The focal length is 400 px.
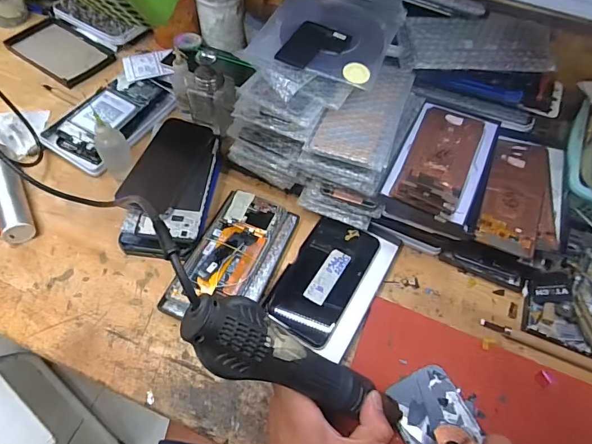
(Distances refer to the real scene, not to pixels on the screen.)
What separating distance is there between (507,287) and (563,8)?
31.0 cm

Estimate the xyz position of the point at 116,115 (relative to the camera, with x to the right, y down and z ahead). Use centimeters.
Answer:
(-25.9, -15.4, 56.6)

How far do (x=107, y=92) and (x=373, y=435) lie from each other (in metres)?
0.559

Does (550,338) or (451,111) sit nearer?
(550,338)

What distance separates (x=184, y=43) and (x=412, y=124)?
0.388m

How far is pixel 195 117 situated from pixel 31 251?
0.874ft

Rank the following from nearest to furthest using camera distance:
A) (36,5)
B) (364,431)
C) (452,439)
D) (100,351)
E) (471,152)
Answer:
(364,431)
(452,439)
(100,351)
(471,152)
(36,5)

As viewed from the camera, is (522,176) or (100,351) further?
(522,176)

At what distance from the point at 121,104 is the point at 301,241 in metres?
0.340

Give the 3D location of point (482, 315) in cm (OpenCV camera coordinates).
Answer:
(20.8, 10.3, 44.9)

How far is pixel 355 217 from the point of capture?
18.89 inches

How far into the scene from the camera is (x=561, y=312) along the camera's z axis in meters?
0.430

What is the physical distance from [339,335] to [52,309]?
1.031 ft

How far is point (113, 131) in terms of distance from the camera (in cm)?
47.5

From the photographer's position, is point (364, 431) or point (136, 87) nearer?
point (364, 431)

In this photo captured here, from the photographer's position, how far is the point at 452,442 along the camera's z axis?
0.376 m

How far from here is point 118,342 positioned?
42.2 cm

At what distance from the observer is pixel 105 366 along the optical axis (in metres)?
0.408

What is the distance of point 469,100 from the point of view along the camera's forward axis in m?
0.524

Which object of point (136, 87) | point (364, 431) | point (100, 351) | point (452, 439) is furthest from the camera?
point (136, 87)

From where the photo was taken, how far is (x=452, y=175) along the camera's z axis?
1.468 ft

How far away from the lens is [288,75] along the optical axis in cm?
43.2

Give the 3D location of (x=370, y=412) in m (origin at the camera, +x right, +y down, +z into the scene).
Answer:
(0.060, 0.151, 0.323)
